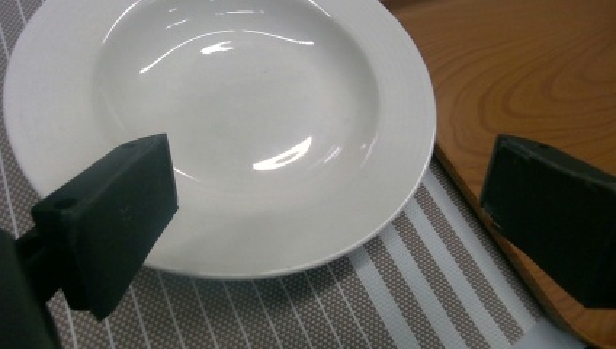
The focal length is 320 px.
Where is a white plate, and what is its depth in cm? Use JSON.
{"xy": [281, 85], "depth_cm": 20.3}
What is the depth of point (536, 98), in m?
0.245
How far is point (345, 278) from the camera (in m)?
0.165
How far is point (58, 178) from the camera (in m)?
0.129
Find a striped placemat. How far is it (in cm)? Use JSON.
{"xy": [424, 290], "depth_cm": 17.0}
